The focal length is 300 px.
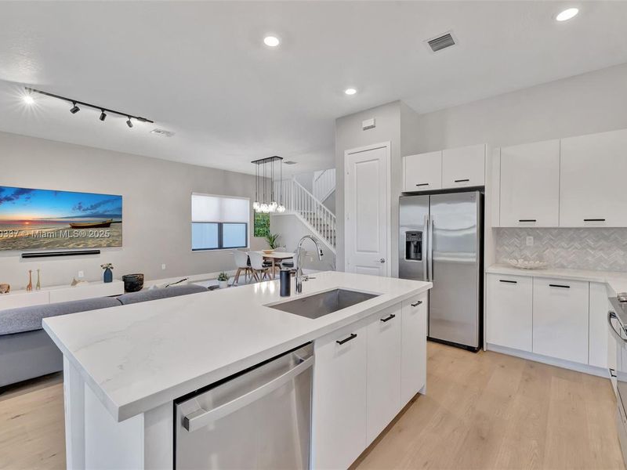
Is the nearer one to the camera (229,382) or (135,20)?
(229,382)

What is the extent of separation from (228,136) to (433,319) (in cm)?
412

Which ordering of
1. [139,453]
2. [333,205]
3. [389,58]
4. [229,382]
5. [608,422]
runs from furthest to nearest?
1. [333,205]
2. [389,58]
3. [608,422]
4. [229,382]
5. [139,453]

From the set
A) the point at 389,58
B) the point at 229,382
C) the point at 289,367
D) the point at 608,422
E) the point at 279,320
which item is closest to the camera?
the point at 229,382

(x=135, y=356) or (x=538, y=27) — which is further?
(x=538, y=27)

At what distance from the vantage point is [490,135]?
3.45 m

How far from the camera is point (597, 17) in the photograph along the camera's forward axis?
2.13m

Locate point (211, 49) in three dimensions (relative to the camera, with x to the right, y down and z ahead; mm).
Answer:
(-865, -1572, 2570)

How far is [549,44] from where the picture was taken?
245 cm

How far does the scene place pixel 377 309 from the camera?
165 centimetres

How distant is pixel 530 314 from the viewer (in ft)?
9.28

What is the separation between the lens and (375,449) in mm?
1758

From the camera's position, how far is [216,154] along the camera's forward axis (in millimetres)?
6193

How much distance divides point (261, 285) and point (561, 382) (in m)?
2.65

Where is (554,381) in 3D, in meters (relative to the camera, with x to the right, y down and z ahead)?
(2.07, 1.25, 2.51)

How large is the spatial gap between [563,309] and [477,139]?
2.04 meters

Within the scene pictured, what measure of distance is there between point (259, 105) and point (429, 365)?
3.47 meters

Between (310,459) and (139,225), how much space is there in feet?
20.4

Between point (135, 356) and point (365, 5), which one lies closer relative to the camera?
point (135, 356)

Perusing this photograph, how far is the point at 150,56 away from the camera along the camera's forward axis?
2671 mm

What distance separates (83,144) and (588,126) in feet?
24.2

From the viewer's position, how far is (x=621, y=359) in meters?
1.55

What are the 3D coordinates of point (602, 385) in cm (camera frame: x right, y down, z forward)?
(240, 125, 242)
